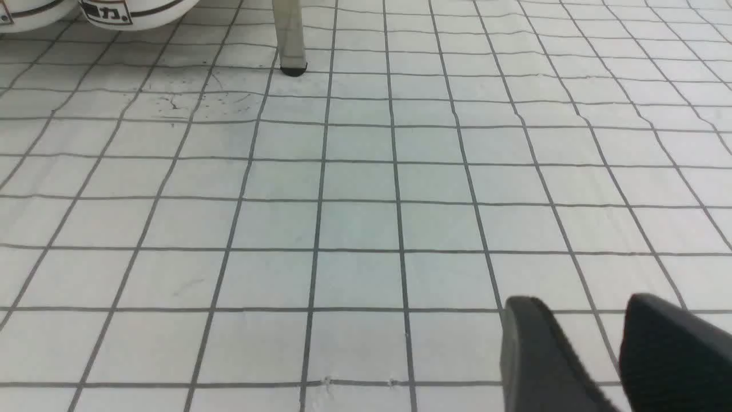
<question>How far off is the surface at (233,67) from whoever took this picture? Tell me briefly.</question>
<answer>The distance between the lens and the surface at (233,67) is 458 millimeters.</answer>
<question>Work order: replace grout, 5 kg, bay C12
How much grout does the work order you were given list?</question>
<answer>5 kg</answer>
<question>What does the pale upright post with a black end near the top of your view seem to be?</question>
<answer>A furniture leg</answer>
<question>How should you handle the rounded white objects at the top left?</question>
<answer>Check how heavy they are first, then support them from below and keep them upright.</answer>
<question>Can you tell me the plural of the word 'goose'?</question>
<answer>Geese</answer>
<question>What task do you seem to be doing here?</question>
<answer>No clear task; nothing is being held</answer>
